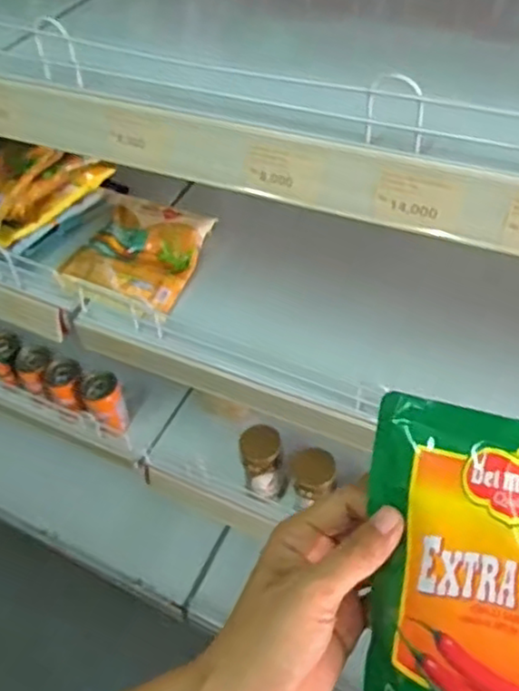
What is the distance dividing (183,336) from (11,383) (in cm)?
47.9

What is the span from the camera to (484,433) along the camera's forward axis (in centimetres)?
31.8

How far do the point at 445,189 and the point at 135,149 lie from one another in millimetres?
210

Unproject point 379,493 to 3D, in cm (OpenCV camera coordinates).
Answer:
(6.0, 7.3, 33.7)

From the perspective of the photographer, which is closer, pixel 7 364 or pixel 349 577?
pixel 349 577

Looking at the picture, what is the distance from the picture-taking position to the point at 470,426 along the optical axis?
0.321 metres

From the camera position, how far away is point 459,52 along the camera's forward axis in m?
0.637

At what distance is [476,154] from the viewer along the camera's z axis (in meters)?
0.363

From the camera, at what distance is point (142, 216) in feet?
2.457

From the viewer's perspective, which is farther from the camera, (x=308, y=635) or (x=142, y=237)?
(x=142, y=237)

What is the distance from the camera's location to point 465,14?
0.639 metres

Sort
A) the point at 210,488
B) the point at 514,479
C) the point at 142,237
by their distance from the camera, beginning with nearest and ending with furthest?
1. the point at 514,479
2. the point at 142,237
3. the point at 210,488

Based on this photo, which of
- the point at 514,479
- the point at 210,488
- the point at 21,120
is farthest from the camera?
the point at 210,488

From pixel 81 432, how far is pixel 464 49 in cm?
74.7

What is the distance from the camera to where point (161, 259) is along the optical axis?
2.395 ft

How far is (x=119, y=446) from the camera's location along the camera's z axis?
39.02 inches

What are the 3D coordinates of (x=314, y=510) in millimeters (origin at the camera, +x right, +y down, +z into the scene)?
(30, 87, 363)

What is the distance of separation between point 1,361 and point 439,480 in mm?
843

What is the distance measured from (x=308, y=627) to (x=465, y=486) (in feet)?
0.322

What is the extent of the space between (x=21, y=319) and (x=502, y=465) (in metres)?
0.605

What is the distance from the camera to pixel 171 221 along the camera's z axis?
742 mm

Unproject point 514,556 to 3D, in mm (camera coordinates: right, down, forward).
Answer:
(117, 96, 312)

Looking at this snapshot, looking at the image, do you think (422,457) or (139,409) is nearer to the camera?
(422,457)
